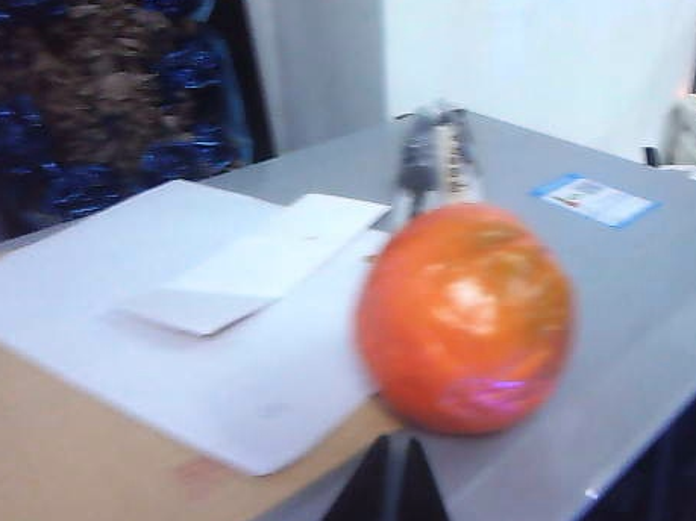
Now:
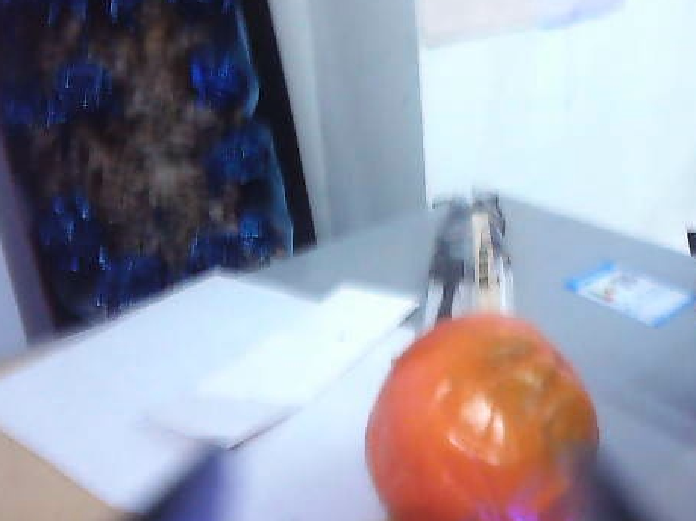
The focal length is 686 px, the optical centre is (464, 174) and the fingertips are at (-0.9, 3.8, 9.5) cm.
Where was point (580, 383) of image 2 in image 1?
[562, 265]
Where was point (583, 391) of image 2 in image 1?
[565, 271]
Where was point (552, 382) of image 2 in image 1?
[538, 262]
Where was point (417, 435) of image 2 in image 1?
[406, 311]
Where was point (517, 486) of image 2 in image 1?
[504, 354]
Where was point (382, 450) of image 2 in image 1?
[370, 327]
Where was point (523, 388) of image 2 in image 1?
[511, 267]
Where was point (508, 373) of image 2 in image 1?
[496, 254]
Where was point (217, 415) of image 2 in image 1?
[192, 308]
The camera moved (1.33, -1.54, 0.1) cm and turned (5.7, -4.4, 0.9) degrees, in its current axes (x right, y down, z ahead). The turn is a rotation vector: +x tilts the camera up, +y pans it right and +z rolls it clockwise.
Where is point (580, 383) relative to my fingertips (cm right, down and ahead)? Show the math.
Same point in image 1: (562, 265)
Lens distortion: small
Without the rotation = (562, 265) rotated by (-5.7, 4.4, -0.9) degrees = (621, 335)
Parallax in y = 335 - 383 = -48 px
Pixels from centre = 335 - 174 = 161 px
Depth = (focal length * move down - pixels from centre * move ahead) / parallax = (686 * (-1.54) - 161 * 0.1) / (-48) = (-1056.44 - 16.1) / (-48) = -1072.54 / (-48) = 22.3 cm
Right of the camera = (x - centre x) * depth / focal length = (580 - 464) * 22.3 / 686 = 3.8 cm
Down from the camera = (y - centre y) * depth / focal length = (383 - 174) * 22.3 / 686 = 6.8 cm
From the fingertips = (right, down, depth) - fingertips = (3.8, 6.8, 22.3) - (-0.9, 3.8, 9.5) = (4.7, 3.0, 12.8) cm
Between the fingers? no
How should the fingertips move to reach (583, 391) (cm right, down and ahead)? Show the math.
Same point in image 1: (565, 271)
Lens distortion: small
Without the rotation = (565, 271) rotated by (-5.7, 4.4, -0.9) degrees = (624, 342)
Parallax in y = 342 - 391 = -49 px
Pixels from centre = 342 - 174 = 168 px
Depth = (focal length * move down - pixels from centre * move ahead) / parallax = (686 * (-1.54) - 168 * 0.1) / (-49) = (-1056.44 - 16.8) / (-49) = -1073.24 / (-49) = 21.9 cm
Right of the camera = (x - centre x) * depth / focal length = (583 - 464) * 21.9 / 686 = 3.8 cm
Down from the camera = (y - centre y) * depth / focal length = (391 - 174) * 21.9 / 686 = 6.9 cm
From the fingertips = (right, down, depth) - fingertips = (3.8, 6.9, 21.9) - (-0.9, 3.8, 9.5) = (4.7, 3.1, 12.4) cm
Between the fingers? no
